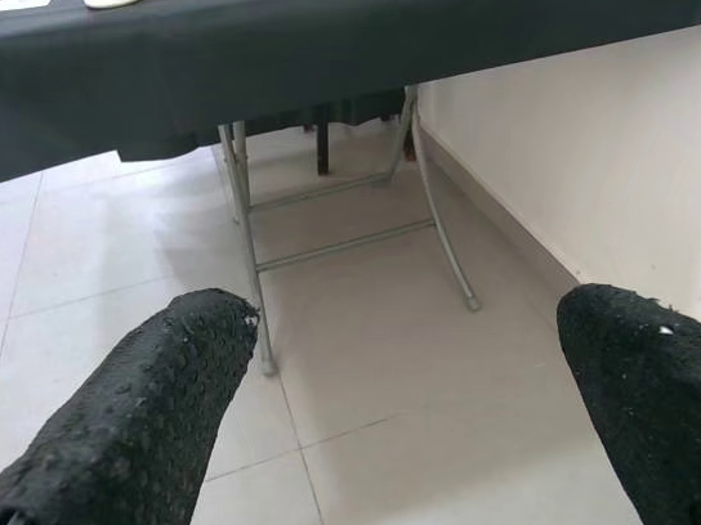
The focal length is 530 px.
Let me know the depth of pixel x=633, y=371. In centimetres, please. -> 7.6 centimetres
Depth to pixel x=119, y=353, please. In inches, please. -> 2.9 inches
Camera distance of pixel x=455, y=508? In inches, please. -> 35.2 inches
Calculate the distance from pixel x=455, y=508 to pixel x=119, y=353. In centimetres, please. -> 94.3 centimetres
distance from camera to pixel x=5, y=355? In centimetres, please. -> 124.3 centimetres
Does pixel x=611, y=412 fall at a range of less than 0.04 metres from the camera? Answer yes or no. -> no
